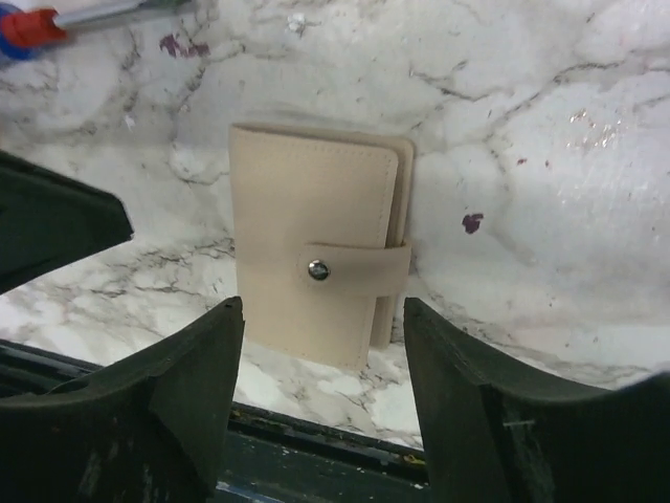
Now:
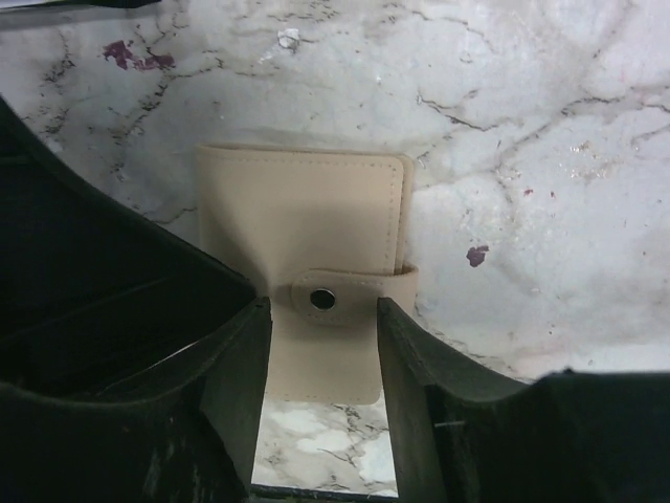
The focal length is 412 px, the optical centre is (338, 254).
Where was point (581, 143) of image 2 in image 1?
[576, 111]
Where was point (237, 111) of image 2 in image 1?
[258, 89]
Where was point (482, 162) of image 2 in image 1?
[473, 132]
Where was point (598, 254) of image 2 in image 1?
[599, 227]
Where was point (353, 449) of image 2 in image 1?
[365, 395]
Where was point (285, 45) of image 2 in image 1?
[293, 29]
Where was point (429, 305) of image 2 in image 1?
[428, 268]
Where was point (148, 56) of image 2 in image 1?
[190, 45]
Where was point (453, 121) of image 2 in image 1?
[444, 92]
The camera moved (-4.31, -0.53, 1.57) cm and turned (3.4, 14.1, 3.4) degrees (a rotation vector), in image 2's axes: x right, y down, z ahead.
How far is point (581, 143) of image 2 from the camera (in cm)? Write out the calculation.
Same point in image 1: (576, 111)
Lens distortion: small
With the camera's turn undone = (576, 111) rotated by (-3.4, -14.1, -3.4) degrees = (446, 141)
Parallax in x = 446 - 581 = -135 px
Pixels from centre = 446 - 338 = 108 px
Depth = (focal length * move right - pixels from centre * move ahead) / parallax = (412 * (-4.31) - 108 * 1.57) / (-135) = (-1775.72 - 169.56) / (-135) = -1945.28 / (-135) = 14.4 cm
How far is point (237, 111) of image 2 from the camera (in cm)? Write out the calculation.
Same point in image 1: (258, 89)
Lens distortion: small
With the camera's turn undone = (258, 89) rotated by (-3.4, -14.1, -3.4) degrees = (138, 113)
Parallax in x = 138 - 237 = -99 px
Pixels from centre = 138 - 338 = -200 px
Depth = (focal length * move right - pixels from centre * move ahead) / parallax = (412 * (-4.31) - (-200) * 1.57) / (-99) = (-1775.72 - (-314)) / (-99) = -1461.72 / (-99) = 14.8 cm
